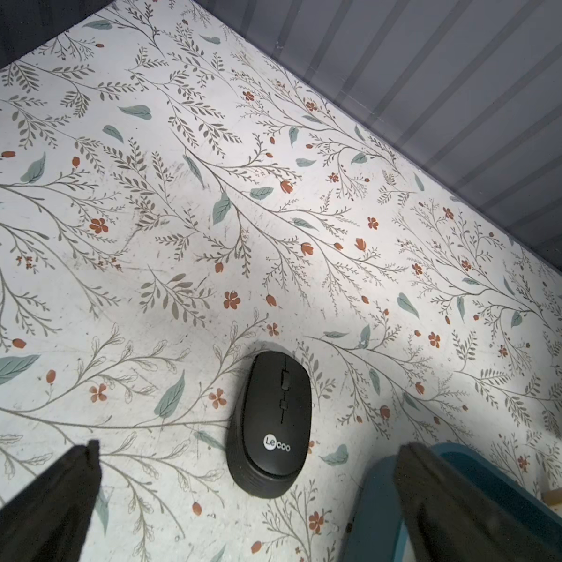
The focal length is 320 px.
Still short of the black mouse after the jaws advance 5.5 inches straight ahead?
nope
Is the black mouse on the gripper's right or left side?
right
